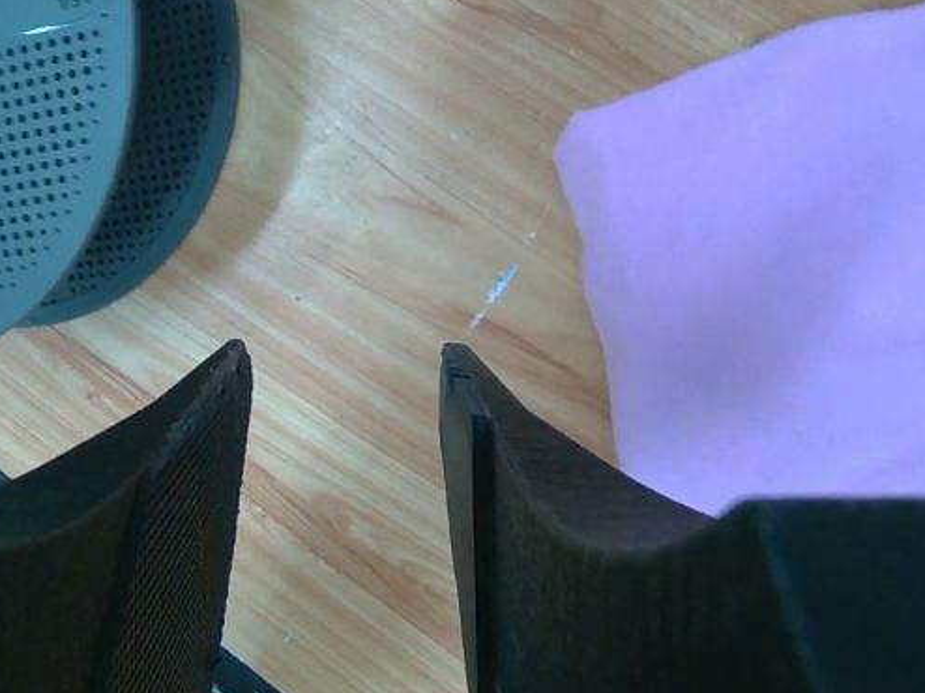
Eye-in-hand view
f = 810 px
forward reach from fingertips to the pink cloth at 875,205: 6.2 cm
fingertip advance needed to reach the perforated dark grey spool at 186,102: 13.2 cm
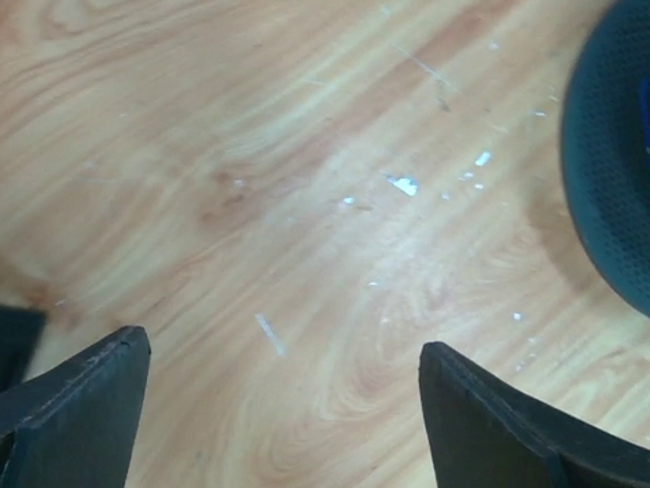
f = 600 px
forward reach from fingertips to the perforated dark grey spool at 624,216: 13.5 cm
